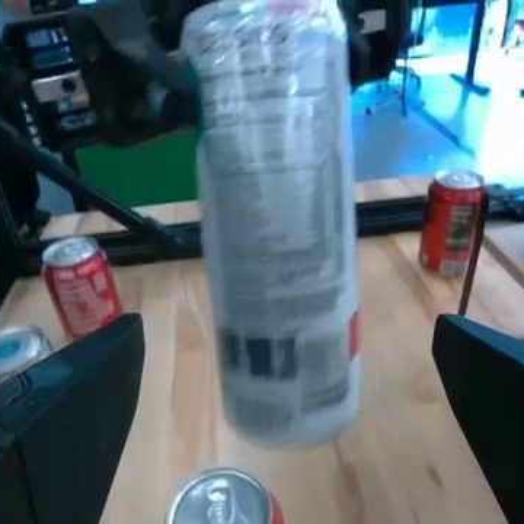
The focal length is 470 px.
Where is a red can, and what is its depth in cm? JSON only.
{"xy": [76, 268], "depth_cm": 45.9}
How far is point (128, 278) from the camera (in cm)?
64.6
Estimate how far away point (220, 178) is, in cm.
14.5
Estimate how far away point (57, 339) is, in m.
0.548
